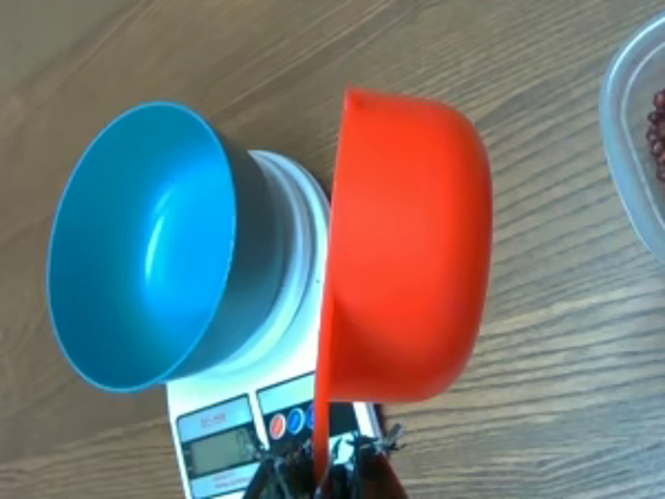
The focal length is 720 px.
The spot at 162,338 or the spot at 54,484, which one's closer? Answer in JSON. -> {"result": "spot at 162,338"}
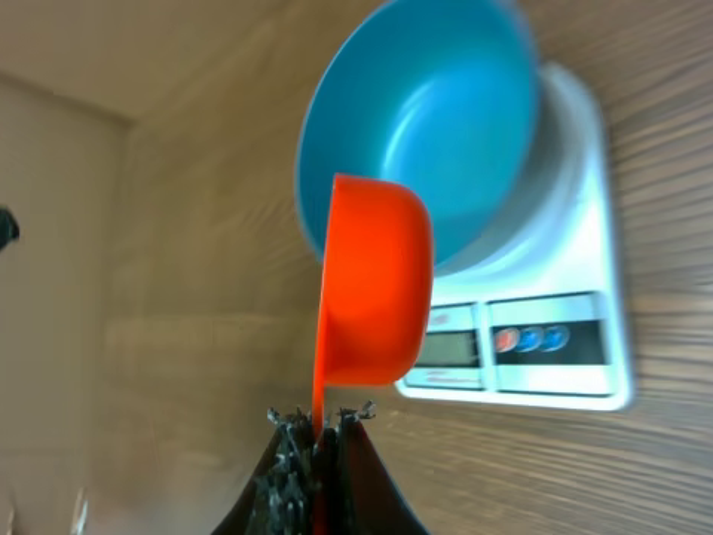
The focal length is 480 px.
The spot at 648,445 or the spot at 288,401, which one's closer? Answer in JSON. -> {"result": "spot at 648,445"}
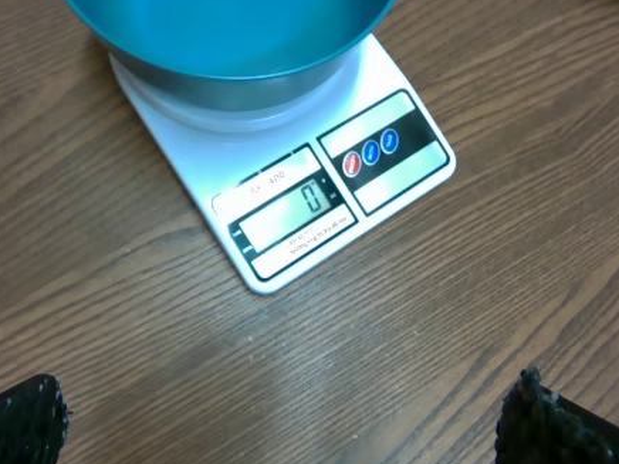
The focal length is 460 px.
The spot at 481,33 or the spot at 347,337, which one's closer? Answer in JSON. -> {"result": "spot at 347,337"}
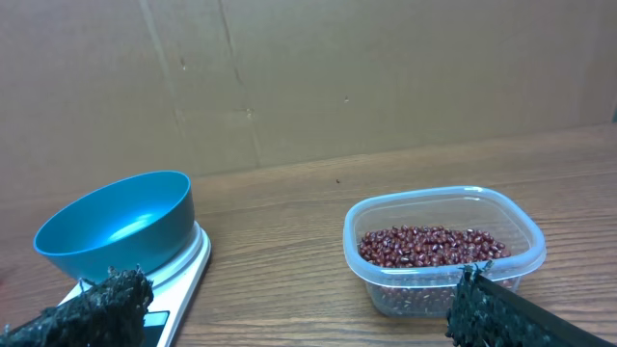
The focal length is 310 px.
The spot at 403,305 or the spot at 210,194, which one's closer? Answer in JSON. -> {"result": "spot at 403,305"}
